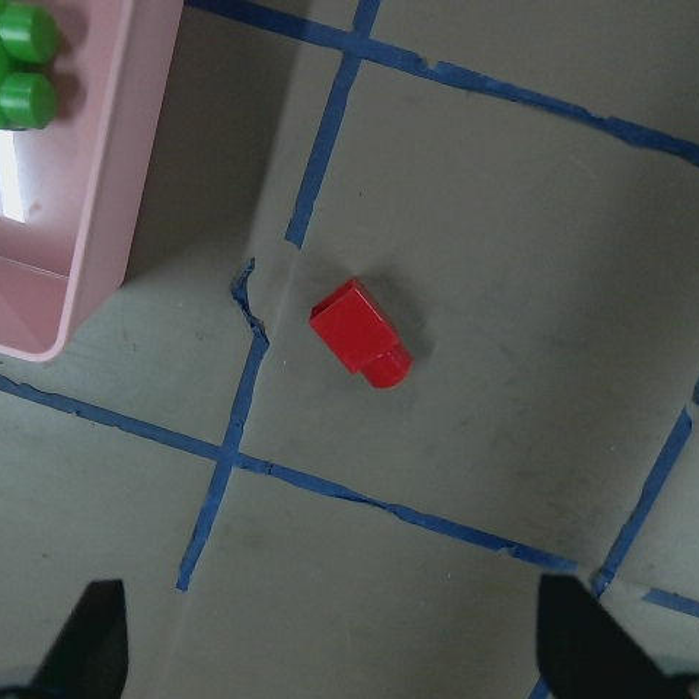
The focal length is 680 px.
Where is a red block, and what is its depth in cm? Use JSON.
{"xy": [348, 319], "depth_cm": 34.7}
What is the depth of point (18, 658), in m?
0.471
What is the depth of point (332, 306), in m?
0.347
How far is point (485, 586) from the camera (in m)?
0.417
